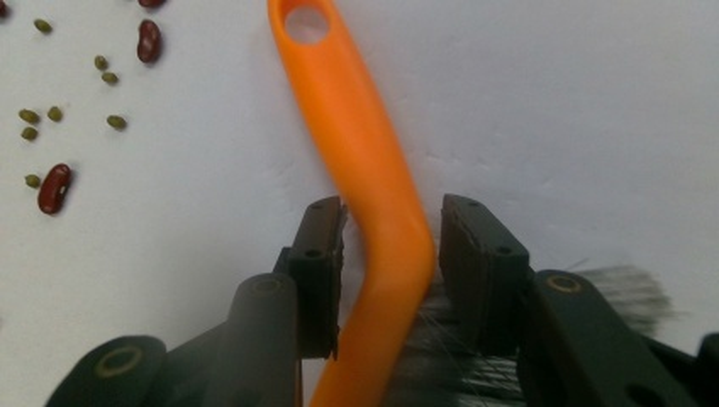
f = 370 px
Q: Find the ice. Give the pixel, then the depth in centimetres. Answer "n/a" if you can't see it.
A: n/a
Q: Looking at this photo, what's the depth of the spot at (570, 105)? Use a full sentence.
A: The spot at (570, 105) lies at roughly 12.1 cm from the camera.
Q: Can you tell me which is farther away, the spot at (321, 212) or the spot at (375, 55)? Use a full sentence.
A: Between the spot at (321, 212) and the spot at (375, 55), the object deeper in the scene is the spot at (375, 55).
